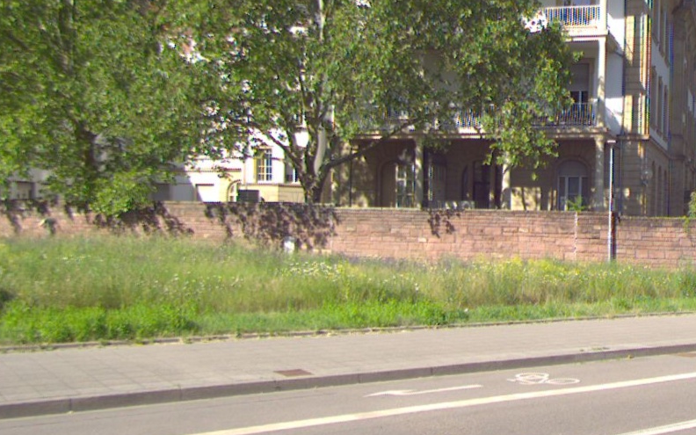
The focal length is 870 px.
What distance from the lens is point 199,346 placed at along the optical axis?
11596mm

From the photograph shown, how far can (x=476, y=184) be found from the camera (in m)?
47.1

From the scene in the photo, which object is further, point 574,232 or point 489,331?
point 574,232

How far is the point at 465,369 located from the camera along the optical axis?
1078 centimetres

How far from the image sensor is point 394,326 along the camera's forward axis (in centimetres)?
1366

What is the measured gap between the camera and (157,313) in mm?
12349

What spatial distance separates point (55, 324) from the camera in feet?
38.1

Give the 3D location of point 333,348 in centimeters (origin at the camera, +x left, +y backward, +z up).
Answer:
(16, -1155, -164)

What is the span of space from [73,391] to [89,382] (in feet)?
1.56

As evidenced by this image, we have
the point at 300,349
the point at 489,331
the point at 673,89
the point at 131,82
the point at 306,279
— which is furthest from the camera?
the point at 673,89

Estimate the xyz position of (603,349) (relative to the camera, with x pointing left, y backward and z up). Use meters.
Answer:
(-3.62, -11.96, -1.81)

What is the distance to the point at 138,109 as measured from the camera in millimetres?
29963

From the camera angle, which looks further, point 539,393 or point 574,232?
point 574,232

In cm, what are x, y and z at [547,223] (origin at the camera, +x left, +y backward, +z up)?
(-689, -2954, -19)

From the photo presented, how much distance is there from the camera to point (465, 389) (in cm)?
931

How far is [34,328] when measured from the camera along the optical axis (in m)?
11.6

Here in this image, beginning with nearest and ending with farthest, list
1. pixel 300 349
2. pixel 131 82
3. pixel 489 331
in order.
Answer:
pixel 300 349 < pixel 489 331 < pixel 131 82

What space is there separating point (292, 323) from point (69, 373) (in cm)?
395

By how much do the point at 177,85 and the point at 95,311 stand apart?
61.4ft

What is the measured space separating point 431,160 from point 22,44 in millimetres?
17787

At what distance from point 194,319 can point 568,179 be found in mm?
32626

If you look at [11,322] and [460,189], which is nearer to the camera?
[11,322]

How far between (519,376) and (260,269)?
314 inches
